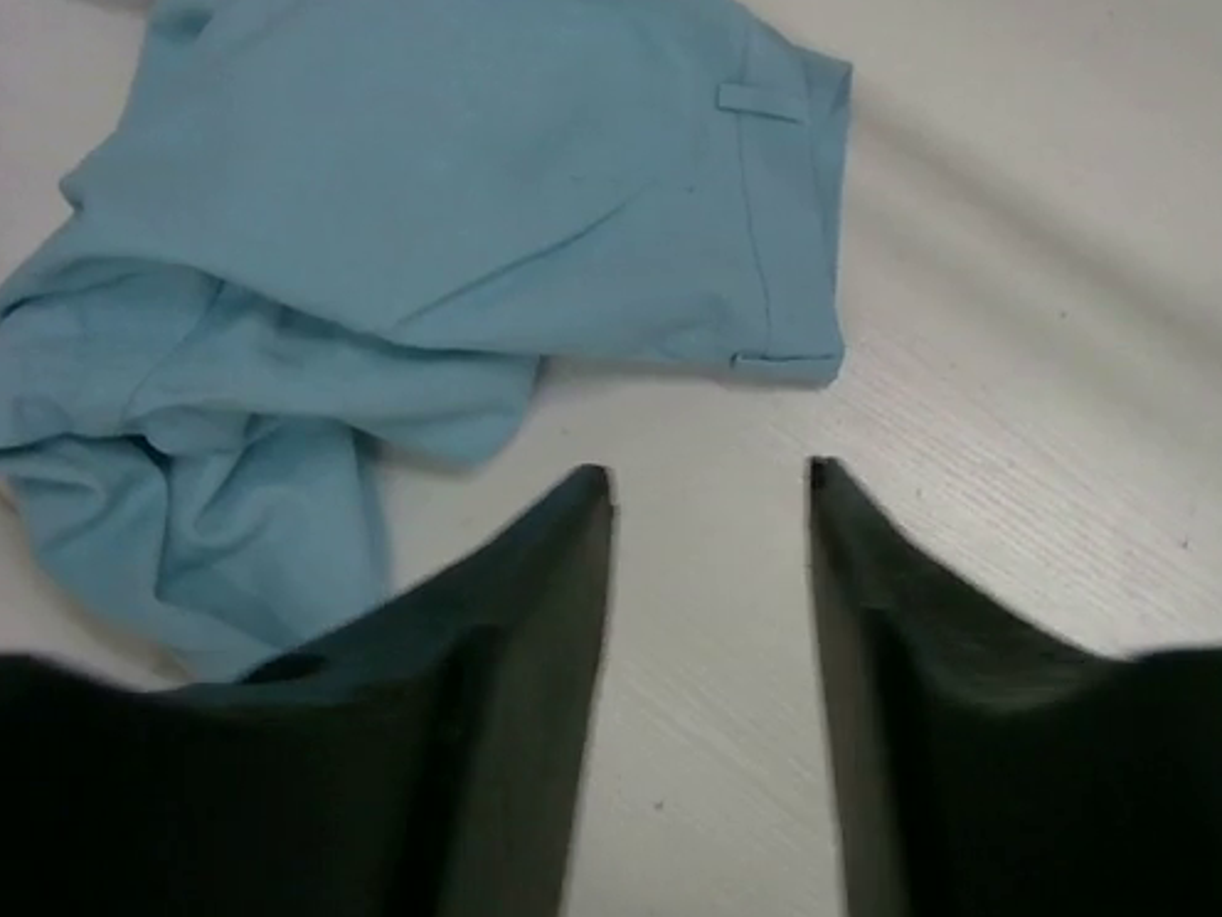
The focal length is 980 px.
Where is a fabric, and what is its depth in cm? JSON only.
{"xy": [420, 161], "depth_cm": 40.3}
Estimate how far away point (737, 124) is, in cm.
49.8
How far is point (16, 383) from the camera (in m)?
0.338
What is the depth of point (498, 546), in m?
0.108
